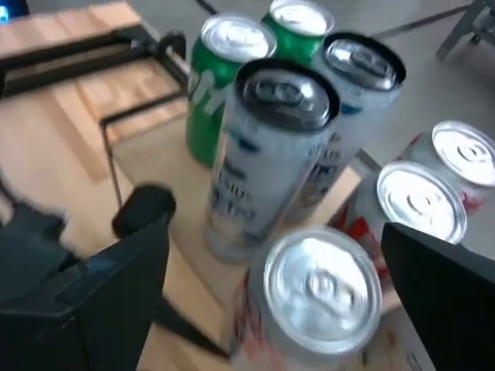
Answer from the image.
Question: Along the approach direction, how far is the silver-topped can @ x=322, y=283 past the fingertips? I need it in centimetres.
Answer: around 2.7 centimeters

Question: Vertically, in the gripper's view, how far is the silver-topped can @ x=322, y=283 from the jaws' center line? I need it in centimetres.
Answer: down: 3.8 centimeters

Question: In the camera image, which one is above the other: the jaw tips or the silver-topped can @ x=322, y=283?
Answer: the jaw tips

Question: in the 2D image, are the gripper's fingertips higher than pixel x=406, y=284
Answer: yes

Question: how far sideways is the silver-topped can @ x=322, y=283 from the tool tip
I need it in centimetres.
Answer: right: 2.0 centimeters

